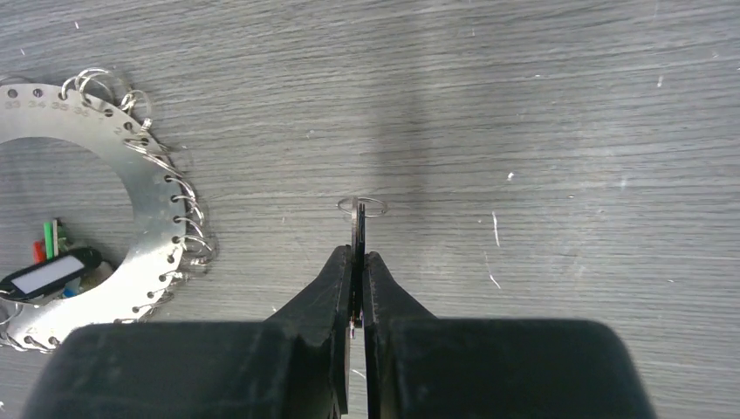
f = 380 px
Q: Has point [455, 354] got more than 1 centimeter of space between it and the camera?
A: yes
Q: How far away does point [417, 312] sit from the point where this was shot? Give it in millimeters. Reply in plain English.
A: Seen from the camera, point [417, 312] lies at a depth of 84 millimeters.
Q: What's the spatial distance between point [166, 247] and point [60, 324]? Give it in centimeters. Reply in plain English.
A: The straight-line distance between point [166, 247] and point [60, 324] is 8.0 centimeters.
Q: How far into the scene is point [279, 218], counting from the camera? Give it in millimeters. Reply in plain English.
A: The range from the camera to point [279, 218] is 198 millimeters.
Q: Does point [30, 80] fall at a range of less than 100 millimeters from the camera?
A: no
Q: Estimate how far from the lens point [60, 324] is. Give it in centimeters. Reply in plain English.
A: The range from the camera to point [60, 324] is 22.3 centimeters.
